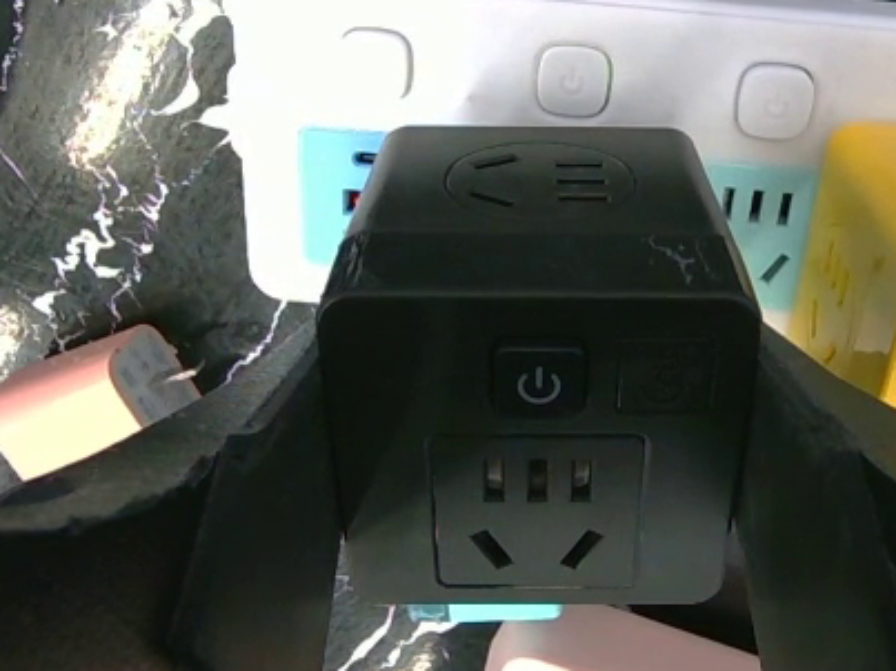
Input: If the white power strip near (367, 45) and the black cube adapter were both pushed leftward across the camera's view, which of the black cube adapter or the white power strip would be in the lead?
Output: the white power strip
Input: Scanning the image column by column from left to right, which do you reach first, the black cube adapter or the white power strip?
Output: the white power strip
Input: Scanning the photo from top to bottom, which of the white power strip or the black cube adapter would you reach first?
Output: the white power strip
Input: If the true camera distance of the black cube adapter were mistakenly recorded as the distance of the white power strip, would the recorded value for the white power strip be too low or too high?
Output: too low
